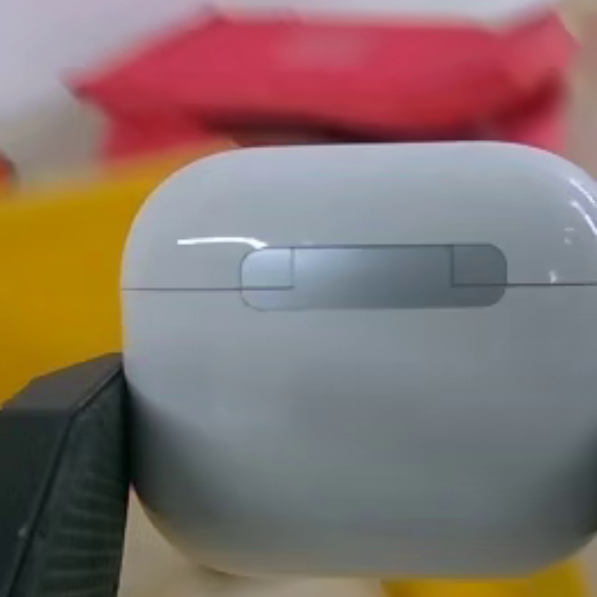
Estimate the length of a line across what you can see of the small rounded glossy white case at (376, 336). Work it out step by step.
True span ≈ 4.4 cm
Edges: (376, 146), (376, 577)
Span in pixels = 577 - 146 = 431 px
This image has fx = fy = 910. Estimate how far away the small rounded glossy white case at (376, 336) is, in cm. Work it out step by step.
Depth = focal length * true span / span in pixels = 910 * 4.4 / 431 = 9.3 cm
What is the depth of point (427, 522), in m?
0.090
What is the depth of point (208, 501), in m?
0.093
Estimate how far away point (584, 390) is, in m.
0.088
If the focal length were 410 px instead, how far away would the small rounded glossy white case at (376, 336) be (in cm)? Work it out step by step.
Depth = focal length * true span / span in pixels = 410 * 4.4 / 431 = 4.2 cm
